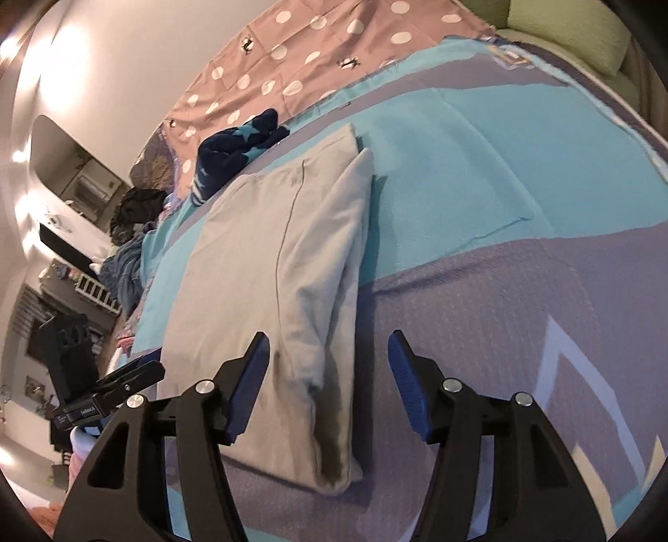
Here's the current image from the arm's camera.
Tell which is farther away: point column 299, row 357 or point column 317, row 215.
Point column 317, row 215
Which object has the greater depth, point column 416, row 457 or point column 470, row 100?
Point column 470, row 100
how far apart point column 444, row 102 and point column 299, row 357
30.4 cm
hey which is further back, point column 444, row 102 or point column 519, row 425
Point column 444, row 102
